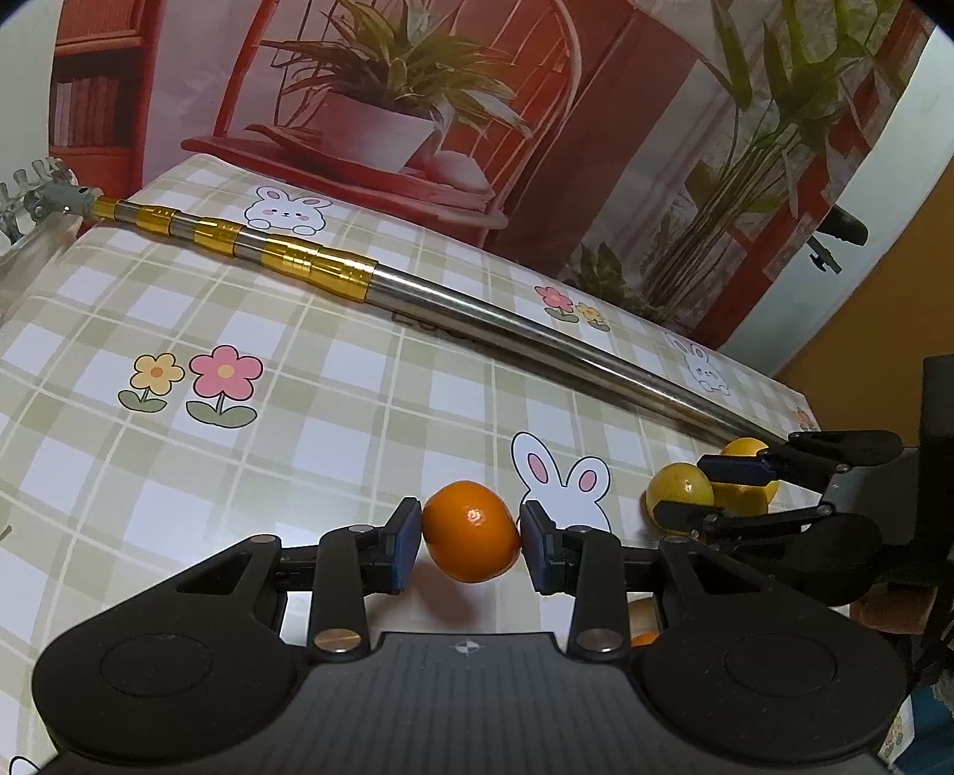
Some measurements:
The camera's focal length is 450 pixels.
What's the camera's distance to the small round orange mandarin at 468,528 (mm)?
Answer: 144
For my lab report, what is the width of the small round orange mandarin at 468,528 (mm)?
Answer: 30
